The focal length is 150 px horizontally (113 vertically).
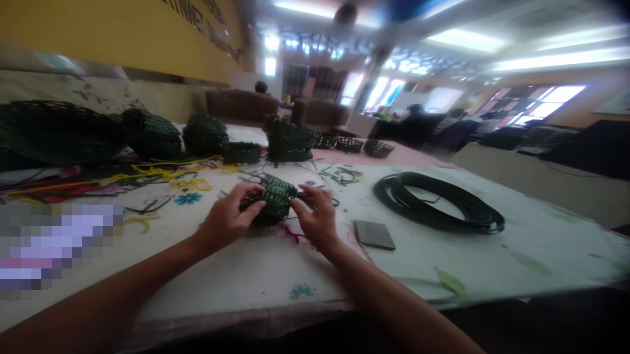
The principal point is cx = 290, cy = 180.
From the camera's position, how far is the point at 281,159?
657 mm

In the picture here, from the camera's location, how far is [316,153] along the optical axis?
33.34 inches

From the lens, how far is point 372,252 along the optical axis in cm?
32.2

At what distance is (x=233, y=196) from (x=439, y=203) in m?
0.679

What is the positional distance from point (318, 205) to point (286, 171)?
1.189ft

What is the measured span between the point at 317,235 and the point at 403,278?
201 mm

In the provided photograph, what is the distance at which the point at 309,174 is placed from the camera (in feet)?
1.977

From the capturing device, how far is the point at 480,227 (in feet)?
1.396

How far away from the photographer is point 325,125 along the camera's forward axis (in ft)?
5.766

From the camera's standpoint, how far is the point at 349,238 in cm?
34.2

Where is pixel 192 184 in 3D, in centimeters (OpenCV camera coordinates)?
(-29.7, 1.8, 46.4)

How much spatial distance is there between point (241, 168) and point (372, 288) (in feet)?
1.791

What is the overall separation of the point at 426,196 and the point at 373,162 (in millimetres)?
332

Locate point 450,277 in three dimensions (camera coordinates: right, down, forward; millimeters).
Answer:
(303, 245, 289)

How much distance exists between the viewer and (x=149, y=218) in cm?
33.9

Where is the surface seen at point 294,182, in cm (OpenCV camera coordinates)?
(1.3, 1.0, 54.5)

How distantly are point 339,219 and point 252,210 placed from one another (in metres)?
0.254

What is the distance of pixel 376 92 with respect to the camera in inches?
198.42
